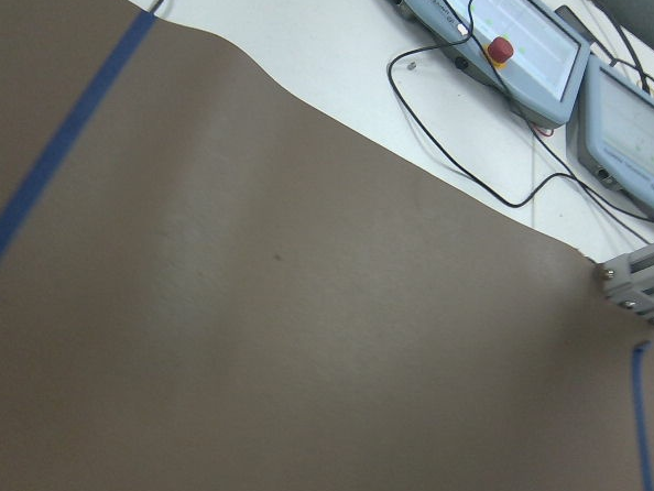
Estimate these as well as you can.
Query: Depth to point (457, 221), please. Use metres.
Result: 0.359 metres
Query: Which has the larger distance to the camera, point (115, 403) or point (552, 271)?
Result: point (552, 271)
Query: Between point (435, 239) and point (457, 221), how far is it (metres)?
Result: 0.028 metres
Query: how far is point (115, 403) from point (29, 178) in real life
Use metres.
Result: 0.112 metres
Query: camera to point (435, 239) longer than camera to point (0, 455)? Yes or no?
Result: yes
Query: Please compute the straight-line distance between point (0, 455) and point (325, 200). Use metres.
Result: 0.204 metres
